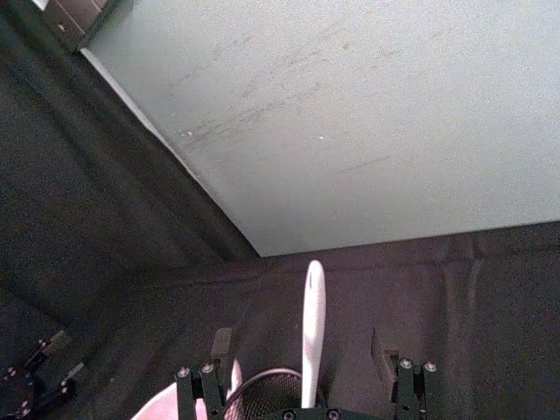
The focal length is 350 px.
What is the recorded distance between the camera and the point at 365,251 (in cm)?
42.7

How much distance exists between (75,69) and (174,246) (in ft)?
1.66

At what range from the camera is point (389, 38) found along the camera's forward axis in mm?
549

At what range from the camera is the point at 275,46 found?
0.63 meters

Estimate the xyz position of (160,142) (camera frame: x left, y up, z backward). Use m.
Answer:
(0.314, 0.182, -0.910)

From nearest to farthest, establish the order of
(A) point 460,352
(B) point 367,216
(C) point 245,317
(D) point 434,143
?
(A) point 460,352 → (C) point 245,317 → (D) point 434,143 → (B) point 367,216

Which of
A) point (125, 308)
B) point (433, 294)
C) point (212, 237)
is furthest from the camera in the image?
point (212, 237)

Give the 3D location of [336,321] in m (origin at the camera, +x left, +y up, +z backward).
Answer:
(-0.063, -0.122, -0.377)

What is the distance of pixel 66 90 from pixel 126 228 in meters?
0.36

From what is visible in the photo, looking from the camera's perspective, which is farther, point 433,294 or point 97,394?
point 97,394

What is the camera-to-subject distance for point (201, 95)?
30.67 inches

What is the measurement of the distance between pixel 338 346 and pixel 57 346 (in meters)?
0.38

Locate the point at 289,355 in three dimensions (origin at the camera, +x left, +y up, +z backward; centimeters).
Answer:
(-1.1, -16.0, -37.9)

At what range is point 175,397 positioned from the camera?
1.133 ft

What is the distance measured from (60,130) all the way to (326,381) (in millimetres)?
831

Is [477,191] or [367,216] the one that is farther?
[367,216]

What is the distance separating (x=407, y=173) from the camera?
2.308ft

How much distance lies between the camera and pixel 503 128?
0.57m

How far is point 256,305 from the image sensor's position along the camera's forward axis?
0.48 m

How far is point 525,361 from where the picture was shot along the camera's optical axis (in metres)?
0.25

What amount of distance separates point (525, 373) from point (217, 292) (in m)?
0.42

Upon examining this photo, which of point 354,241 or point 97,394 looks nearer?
point 97,394

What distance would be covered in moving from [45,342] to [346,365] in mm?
404
